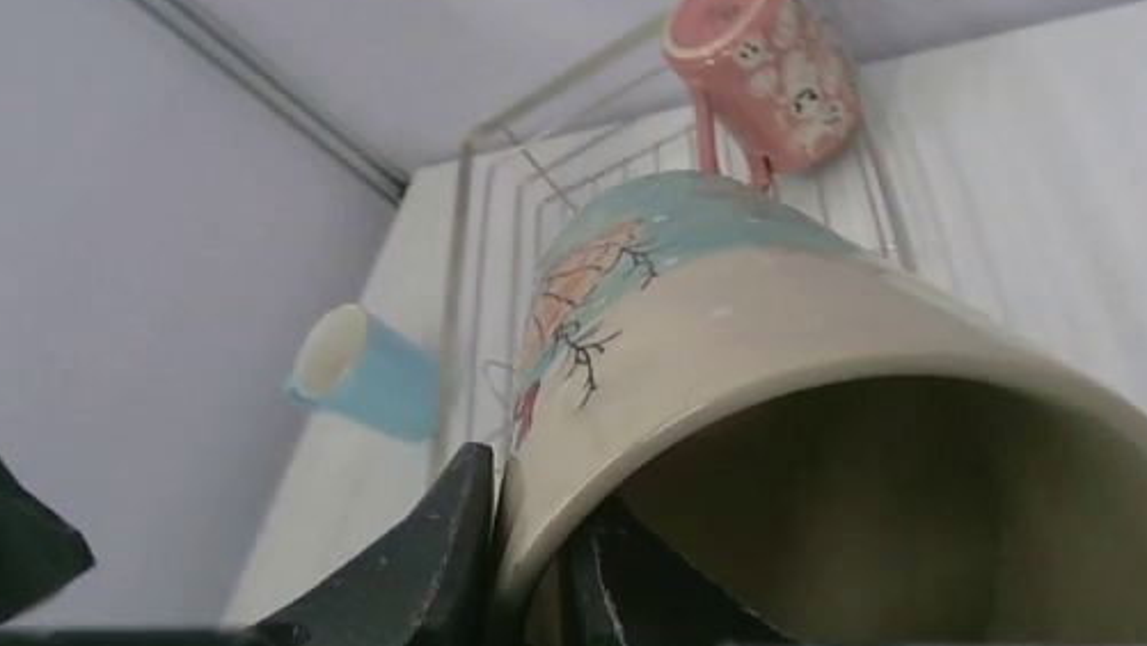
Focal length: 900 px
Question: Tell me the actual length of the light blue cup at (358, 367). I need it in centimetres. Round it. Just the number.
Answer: 12

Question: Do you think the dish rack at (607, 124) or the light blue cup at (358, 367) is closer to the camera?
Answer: light blue cup

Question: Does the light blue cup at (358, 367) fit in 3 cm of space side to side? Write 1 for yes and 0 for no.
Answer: 0

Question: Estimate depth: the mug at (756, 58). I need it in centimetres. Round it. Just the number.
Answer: 54

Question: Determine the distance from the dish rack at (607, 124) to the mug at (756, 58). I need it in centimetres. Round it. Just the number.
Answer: 28

